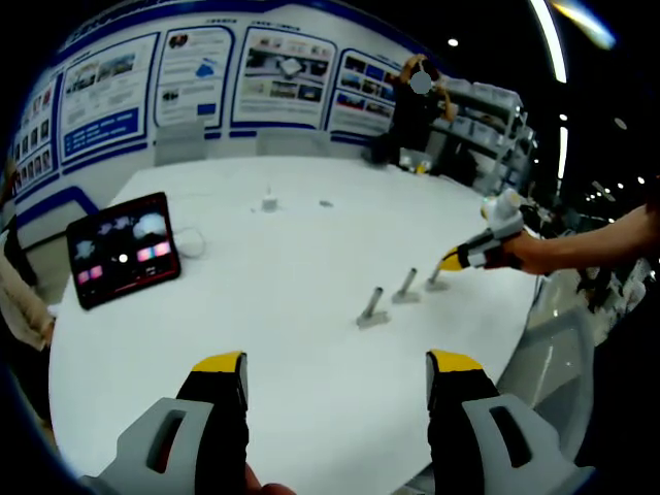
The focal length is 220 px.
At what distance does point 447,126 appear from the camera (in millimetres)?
2217

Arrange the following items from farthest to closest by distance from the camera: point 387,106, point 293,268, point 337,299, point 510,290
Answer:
1. point 387,106
2. point 510,290
3. point 293,268
4. point 337,299

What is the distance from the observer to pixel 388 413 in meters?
0.202

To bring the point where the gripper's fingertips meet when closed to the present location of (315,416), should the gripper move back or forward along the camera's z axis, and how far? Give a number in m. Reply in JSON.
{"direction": "forward", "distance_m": 0.074}

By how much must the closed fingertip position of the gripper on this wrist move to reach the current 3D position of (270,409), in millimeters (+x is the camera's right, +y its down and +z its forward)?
(-71, 112, 70)

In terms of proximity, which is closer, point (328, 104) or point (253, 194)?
point (253, 194)

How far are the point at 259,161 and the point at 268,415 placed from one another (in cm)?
96.7

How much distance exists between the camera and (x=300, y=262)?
15.51 inches

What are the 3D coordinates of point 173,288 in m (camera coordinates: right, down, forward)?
(-0.254, 0.057, 0.278)

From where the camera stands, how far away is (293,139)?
3.406 ft

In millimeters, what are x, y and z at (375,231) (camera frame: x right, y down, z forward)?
(108, -53, 547)

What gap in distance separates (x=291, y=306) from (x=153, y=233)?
0.261 meters

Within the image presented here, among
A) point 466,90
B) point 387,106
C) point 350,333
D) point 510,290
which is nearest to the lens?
point 350,333

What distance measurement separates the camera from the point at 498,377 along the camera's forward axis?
24.2 centimetres

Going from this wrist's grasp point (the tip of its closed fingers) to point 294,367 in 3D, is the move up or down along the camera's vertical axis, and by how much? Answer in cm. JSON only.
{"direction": "down", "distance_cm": 8.1}

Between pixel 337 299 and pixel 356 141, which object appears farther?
pixel 356 141

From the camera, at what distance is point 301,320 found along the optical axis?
29.6 centimetres

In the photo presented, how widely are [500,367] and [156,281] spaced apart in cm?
60.3

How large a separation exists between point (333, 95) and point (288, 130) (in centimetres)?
142.8

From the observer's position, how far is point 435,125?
2327 millimetres

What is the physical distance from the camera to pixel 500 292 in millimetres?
439

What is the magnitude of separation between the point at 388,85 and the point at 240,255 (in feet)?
9.255

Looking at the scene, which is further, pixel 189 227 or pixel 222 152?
pixel 222 152

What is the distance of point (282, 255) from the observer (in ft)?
1.312

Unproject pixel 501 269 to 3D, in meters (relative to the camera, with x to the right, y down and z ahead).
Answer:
(0.529, 0.055, 0.538)

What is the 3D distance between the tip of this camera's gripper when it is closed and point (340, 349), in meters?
0.168

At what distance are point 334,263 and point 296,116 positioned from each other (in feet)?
6.881
